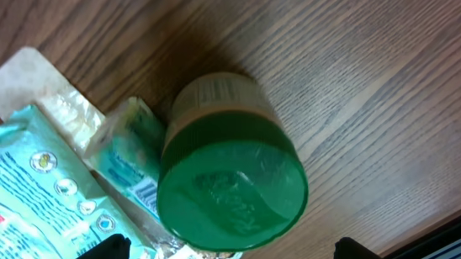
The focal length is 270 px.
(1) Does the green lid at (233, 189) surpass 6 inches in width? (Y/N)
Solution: N
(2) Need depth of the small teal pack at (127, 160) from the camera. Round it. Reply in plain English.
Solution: From where the picture was taken, the small teal pack at (127, 160) is about 5 inches away.
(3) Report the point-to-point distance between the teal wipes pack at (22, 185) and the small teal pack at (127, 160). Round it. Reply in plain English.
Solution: The Euclidean distance from the teal wipes pack at (22, 185) to the small teal pack at (127, 160) measures 3 inches.
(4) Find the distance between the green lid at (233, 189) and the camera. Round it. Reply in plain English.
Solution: The green lid at (233, 189) is at a depth of 4 inches.
